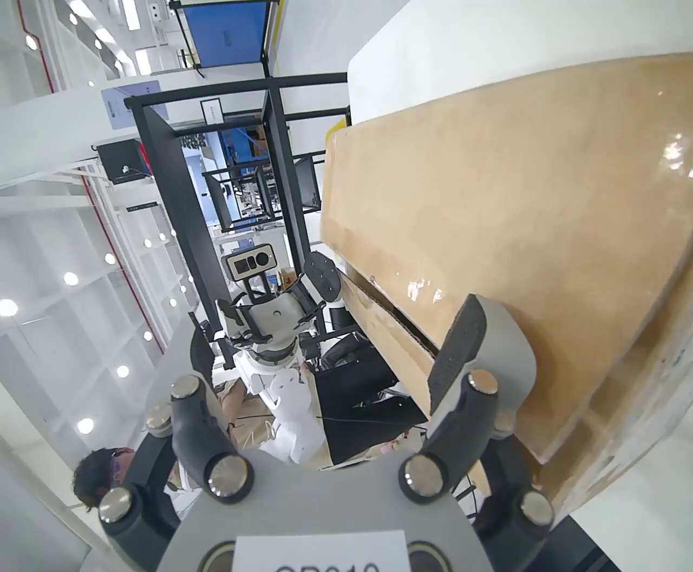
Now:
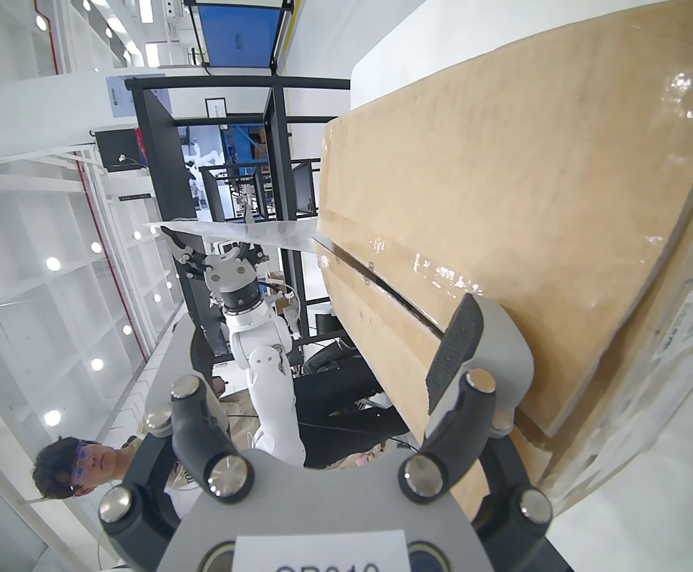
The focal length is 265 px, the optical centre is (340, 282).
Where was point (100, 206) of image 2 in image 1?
[110, 218]
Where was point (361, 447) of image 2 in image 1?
[385, 437]
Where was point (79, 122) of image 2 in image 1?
[79, 136]
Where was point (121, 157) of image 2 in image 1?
[125, 168]
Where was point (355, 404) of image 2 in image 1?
[377, 395]
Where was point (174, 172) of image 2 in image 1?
[179, 182]
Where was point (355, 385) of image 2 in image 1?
[375, 377]
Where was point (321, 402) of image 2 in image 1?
[343, 395]
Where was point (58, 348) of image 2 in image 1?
[84, 358]
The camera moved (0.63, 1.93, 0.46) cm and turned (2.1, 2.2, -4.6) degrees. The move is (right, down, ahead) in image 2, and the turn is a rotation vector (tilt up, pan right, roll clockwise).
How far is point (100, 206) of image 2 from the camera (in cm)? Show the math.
Same point in image 1: (110, 218)
Lens distortion: too large to triangulate
Depth: about 408.2 cm
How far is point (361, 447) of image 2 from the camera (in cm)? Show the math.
Same point in image 1: (385, 437)
Lens distortion: small
Corrected for the turn = (385, 437) rotated by (-2.1, -2.2, 4.6) degrees = (362, 452)
Parallax in y = 452 - 447 = 5 px, too small to triangulate
Depth: about 96.0 cm
